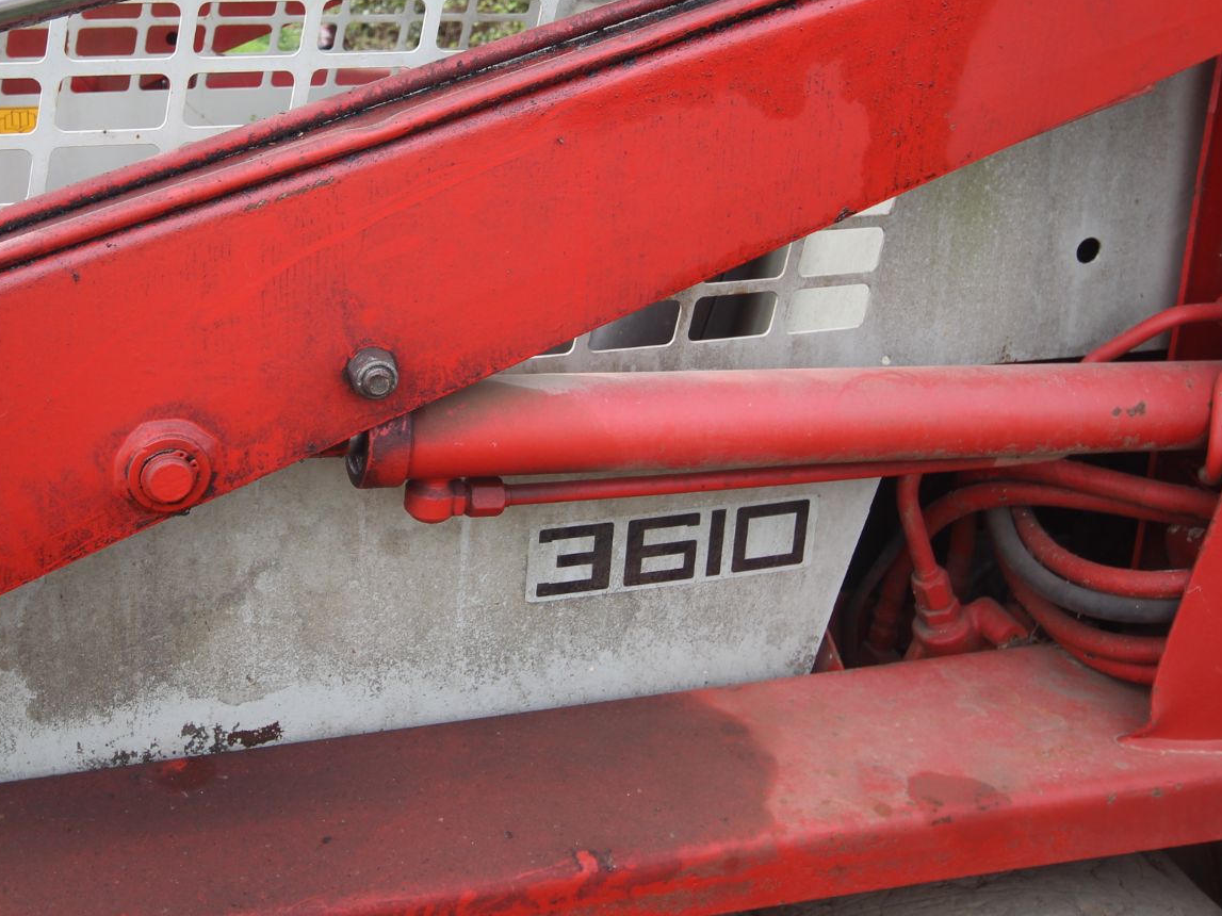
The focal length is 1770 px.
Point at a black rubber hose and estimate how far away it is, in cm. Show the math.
Pixel: (1064, 586)
Edge pixels: (982, 520), (1165, 622)
Apparent size = √((1165 − 982)² + (622 − 520)²) = 210 px
True size ≈ 14.3 cm
Depth = focal length × true size ÷ apparent size = 1770 × 14.3 ÷ 210 = 120.5 cm
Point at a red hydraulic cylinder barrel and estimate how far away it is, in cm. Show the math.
Pixel: (793, 418)
Edge pixels: (351, 455), (1209, 399)
Apparent size = √((1209 − 351)² + (455 − 399)²) = 860 px
True size ≈ 52.2 cm
Depth = focal length × true size ÷ apparent size = 1770 × 52.2 ÷ 860 = 107.4 cm
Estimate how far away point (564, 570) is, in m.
1.166
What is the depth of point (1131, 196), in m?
1.208
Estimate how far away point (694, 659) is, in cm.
120.9
